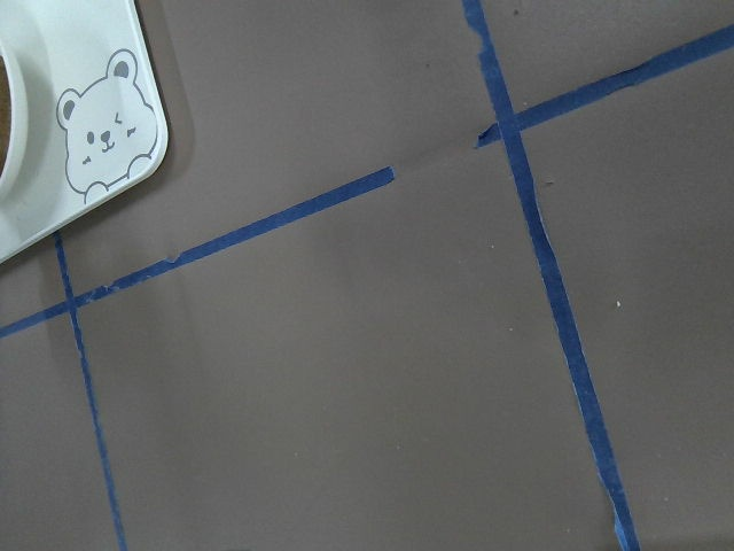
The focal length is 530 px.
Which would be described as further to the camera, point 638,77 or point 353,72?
point 353,72

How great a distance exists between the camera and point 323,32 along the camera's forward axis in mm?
344

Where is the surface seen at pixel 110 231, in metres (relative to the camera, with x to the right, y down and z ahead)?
(-0.214, -0.035, 0.441)

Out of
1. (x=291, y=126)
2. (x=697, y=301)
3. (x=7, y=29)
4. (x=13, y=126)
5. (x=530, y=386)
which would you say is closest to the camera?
(x=697, y=301)

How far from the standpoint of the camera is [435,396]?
1.045 ft

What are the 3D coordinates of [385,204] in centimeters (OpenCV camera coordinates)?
(1.1, -4.3, 32.8)

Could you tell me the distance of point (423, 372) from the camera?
0.321 meters

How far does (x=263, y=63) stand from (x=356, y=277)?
163 mm

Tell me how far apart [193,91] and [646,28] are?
0.983 feet

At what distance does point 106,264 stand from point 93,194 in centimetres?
6.0

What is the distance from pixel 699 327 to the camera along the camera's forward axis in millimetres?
257

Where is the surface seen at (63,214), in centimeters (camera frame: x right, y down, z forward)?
(-26.7, -5.2, 46.4)

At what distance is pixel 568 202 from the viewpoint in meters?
0.281

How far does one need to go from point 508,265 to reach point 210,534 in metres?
0.303

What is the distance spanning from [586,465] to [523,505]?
43mm

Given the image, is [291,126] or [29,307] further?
[29,307]

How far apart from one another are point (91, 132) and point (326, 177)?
234 mm

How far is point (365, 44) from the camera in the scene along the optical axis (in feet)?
1.085

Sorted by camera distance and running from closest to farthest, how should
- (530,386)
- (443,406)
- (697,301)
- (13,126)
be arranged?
(697,301) → (530,386) → (443,406) → (13,126)

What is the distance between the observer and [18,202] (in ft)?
1.615

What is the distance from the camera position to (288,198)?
36.0cm

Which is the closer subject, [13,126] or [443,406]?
[443,406]

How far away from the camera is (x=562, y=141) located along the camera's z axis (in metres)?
0.281
